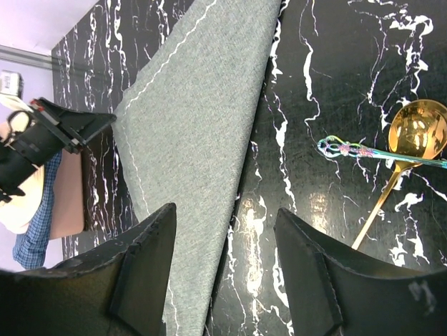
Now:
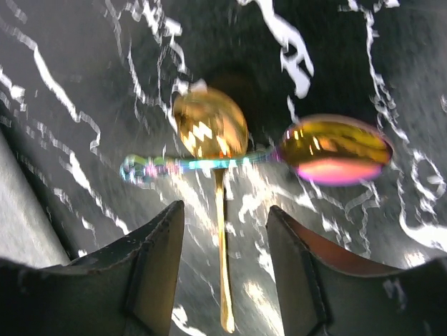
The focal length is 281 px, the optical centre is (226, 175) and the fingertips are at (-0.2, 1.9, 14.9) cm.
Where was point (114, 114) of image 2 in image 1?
[340, 105]
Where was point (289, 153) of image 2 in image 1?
out of view
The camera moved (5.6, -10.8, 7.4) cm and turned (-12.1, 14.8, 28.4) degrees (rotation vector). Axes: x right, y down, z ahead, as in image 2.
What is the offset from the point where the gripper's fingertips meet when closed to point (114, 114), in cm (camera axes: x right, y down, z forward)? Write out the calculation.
In image 1: (340, 105)
Lens distortion: small
Corrected for the turn = (340, 105) rotated by (12.1, -14.8, -28.4) degrees = (209, 14)
Shift in y = 14 - 114 = -100 px
Pixels from centre = 14 - 175 = -161 px
Depth = (focal length × move down - pixels from centre × move ahead) / shift = (281 × (-10.8) - (-161) × 7.4) / (-100) = (-3034.8 - (-1191.4)) / (-100) = -1843.4 / (-100) = 18.4 cm
Right of the camera = (x - centre x) × depth / focal length = (114 - 226) × 18.4 / 281 = -7.3 cm
Down from the camera = (y - centre y) × depth / focal length = (114 - 175) × 18.4 / 281 = -4.0 cm
Offset = (right, down, depth) - fingertips = (-7.3, -4.0, 18.4) - (-0.2, 1.9, 14.9) = (-7.1, -5.9, 3.5) cm
Between the fingers? no
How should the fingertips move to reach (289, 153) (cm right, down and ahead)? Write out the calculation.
In image 1: out of view, so can't triangulate
Estimated depth ≈ 13.8 cm
Right of the camera = (x - centre x) × depth / focal length = (289 - 226) × 13.8 / 281 = 3.1 cm
Down from the camera = (y - centre y) × depth / focal length = (153 - 175) × 13.8 / 281 = -1.1 cm
Offset = (right, down, depth) - fingertips = (3.1, -1.1, 13.8) - (-0.2, 1.9, 14.9) = (3.3, -3.0, -1.1) cm
Between the fingers? no
